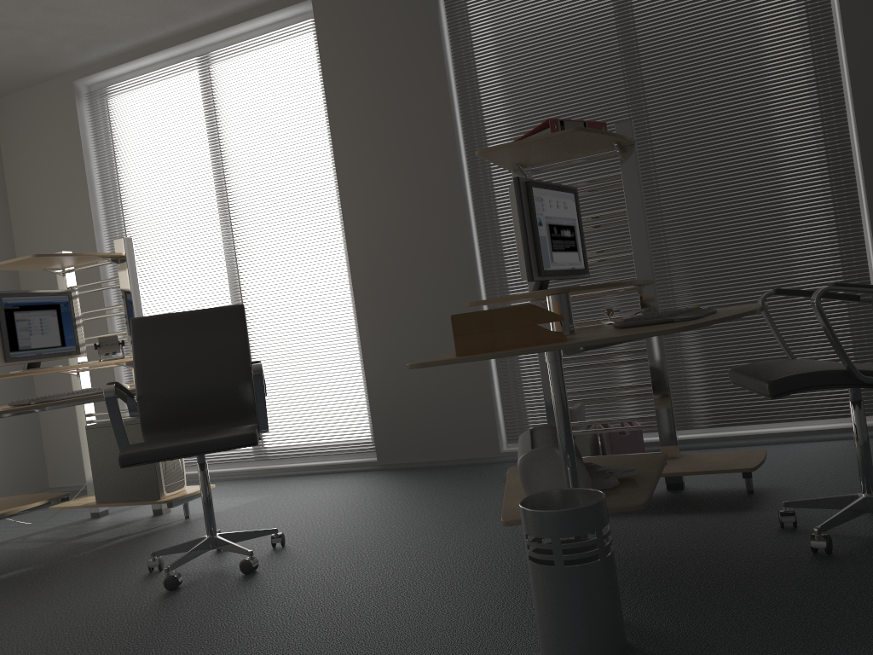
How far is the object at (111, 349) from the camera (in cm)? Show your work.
Edges: (93, 344), (124, 344)
Real size ≈ 17.1 cm
Size in the image = 124 − 93 = 31 px
Focal length ≈ 760 px
Distance from the camera = focal length × real size ÷ size in the image = 760 × 17.1 ÷ 31 = 419.2 cm
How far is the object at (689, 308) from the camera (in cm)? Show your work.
Edges: (677, 309), (701, 306)
Real size ≈ 9.8 cm
Size in the image = √((701 − 677)² + (309 − 306)²) = 24 px
Distance from the camera = focal length × real size ÷ size in the image = 760 × 9.8 ÷ 24 = 310.3 cm
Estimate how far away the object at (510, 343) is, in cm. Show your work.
Edges: (454, 346), (561, 333)
Real size ≈ 31.1 cm
Size in the image = √((561 − 454)² + (346 − 333)²) = 108 px
Distance from the camera = focal length × real size ÷ size in the image = 760 × 31.1 ÷ 108 = 218.9 cm
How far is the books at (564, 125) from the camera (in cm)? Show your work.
Edges: (515, 139), (607, 128)
Real size ≈ 37.8 cm
Size in the image = √((607 − 515)² + (139 − 128)²) = 93 px
Distance from the camera = focal length × real size ÷ size in the image = 760 × 37.8 ÷ 93 = 308.9 cm
